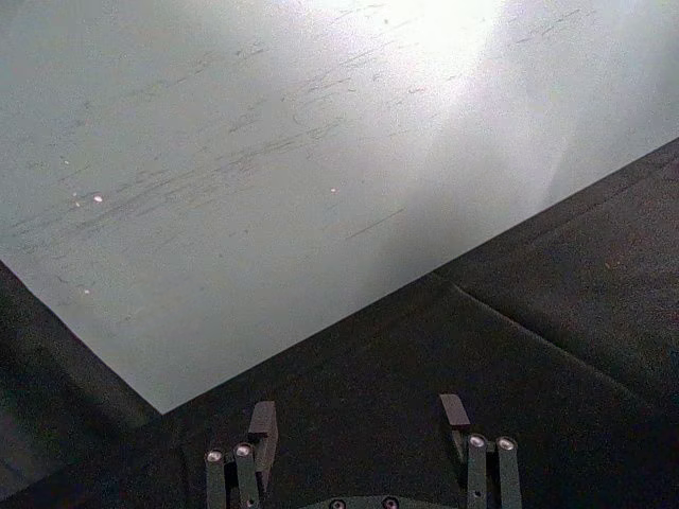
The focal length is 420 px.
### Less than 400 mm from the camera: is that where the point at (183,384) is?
no

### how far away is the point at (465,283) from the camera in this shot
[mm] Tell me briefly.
Measured from the camera, the point at (465,283) is 405 mm away.

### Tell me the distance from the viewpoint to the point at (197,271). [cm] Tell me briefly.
Looking through the camera, the point at (197,271) is about 66.6 cm away.

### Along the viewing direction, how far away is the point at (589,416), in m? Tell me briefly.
In camera coordinates, the point at (589,416) has a depth of 0.254 m.

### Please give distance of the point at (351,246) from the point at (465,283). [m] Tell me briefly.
Straight-line distance, the point at (351,246) to the point at (465,283): 0.354 m.

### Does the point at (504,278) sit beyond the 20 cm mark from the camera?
yes

